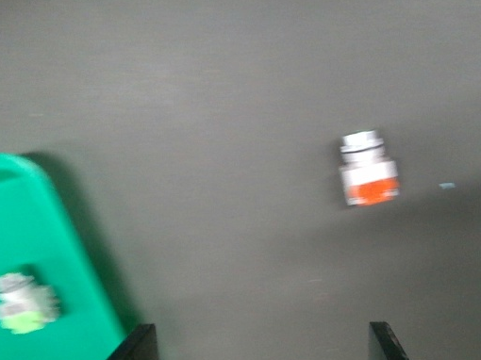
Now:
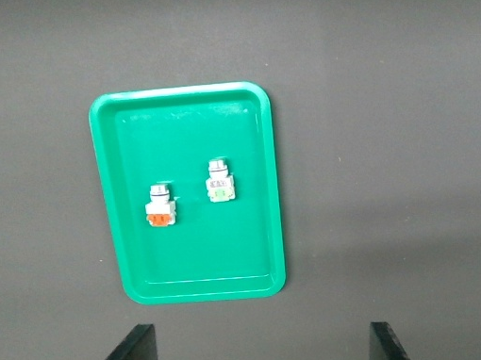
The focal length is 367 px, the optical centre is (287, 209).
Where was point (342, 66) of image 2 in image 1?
[151, 91]
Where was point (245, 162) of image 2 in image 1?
[58, 263]
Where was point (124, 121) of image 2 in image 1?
out of view
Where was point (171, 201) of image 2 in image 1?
out of view
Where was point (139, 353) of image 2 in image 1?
on the gripper
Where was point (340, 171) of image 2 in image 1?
[199, 248]
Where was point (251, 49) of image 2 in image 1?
[3, 96]
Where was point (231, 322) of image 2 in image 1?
out of view
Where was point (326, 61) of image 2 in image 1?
[124, 89]
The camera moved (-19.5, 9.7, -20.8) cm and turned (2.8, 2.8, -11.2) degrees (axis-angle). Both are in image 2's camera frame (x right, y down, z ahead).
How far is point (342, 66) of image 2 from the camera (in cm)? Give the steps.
In image 1: (151, 91)
Lens distortion: small
With the camera's turn undone = (151, 91) rotated by (-2.8, -2.8, 11.2) degrees = (157, 83)
Shift in x = 157 - 342 = -185 px
Pixels from centre = 157 - 287 = -130 px
Depth = (focal length · move right - pixels from centre · move ahead) / shift = (367 · (-19.5) - (-130) · (-20.8)) / (-185) = (-7156.5 - 2704) / (-185) = -9860.5 / (-185) = 53.3 cm
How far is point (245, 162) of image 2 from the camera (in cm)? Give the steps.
In image 1: (58, 263)
Lens distortion: small
With the camera's turn undone = (58, 263) rotated by (-2.8, -2.8, 11.2) degrees = (23, 234)
Shift in x = 23 - 245 = -222 px
Pixels from centre = 23 - 287 = -264 px
Depth = (focal length · move right - pixels from centre · move ahead) / shift = (367 · (-19.5) - (-264) · (-20.8)) / (-222) = (-7156.5 - 5491.2) / (-222) = -12647.7 / (-222) = 57.0 cm
